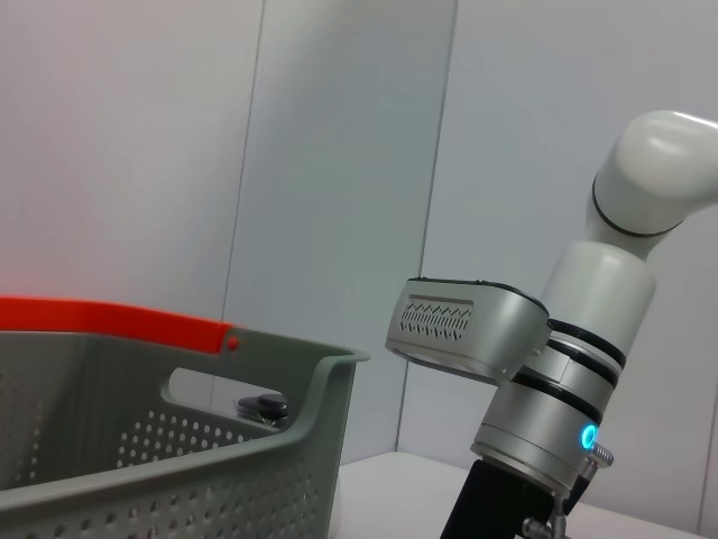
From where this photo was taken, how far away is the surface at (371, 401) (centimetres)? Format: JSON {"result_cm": 90.3}
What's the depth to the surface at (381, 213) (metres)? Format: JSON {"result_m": 0.875}
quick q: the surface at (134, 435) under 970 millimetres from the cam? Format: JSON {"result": true}
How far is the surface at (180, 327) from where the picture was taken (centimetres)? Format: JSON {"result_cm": 48.9}
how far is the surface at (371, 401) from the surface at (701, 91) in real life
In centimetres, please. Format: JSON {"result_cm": 56.1}
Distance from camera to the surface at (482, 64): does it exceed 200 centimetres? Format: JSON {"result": false}
